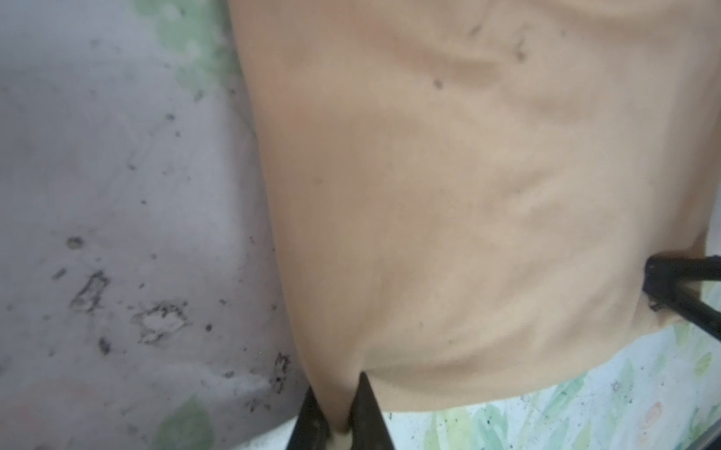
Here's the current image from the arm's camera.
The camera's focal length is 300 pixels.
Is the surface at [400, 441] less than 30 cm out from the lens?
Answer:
Yes
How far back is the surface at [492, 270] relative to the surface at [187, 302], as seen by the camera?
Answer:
2.7 cm
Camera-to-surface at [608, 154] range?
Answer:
11.1 cm
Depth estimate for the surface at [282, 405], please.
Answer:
9.2 cm
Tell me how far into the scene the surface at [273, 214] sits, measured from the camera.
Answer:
7.8 cm
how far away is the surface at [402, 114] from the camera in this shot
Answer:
7.5 cm
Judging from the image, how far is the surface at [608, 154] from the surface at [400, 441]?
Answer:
12.7 cm
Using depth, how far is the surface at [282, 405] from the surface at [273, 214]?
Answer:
5.7 cm
